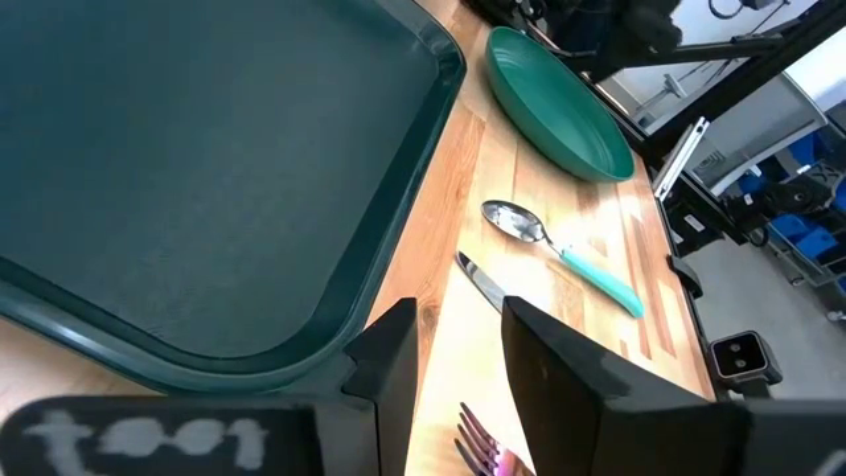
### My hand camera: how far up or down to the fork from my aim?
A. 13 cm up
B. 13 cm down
B. 13 cm down

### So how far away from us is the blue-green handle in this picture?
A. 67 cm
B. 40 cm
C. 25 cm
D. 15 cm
B. 40 cm

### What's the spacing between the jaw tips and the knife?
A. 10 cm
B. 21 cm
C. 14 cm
B. 21 cm

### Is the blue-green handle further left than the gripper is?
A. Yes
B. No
B. No

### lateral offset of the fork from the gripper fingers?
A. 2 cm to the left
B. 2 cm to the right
B. 2 cm to the right

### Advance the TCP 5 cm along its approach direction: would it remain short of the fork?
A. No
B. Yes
B. Yes

